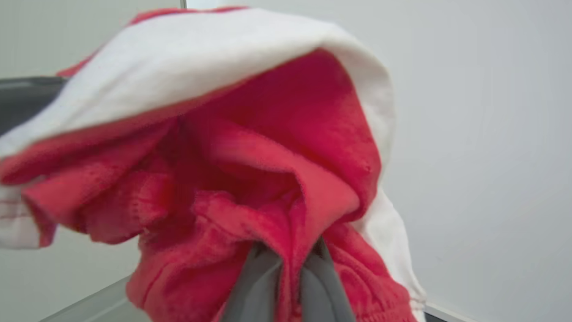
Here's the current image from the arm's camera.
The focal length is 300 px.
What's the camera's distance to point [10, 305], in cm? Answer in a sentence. From the lens, point [10, 305] is about 56.1 cm away.
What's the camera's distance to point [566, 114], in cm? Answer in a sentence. From the lens, point [566, 114] is about 46.0 cm away.
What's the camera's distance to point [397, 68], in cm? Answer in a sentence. From the lens, point [397, 68] is about 62.1 cm away.
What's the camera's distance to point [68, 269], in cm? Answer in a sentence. From the lens, point [68, 269] is about 64.1 cm away.
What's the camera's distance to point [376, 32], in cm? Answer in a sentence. From the lens, point [376, 32] is about 63.4 cm away.
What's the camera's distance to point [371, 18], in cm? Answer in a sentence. From the lens, point [371, 18] is about 63.5 cm away.
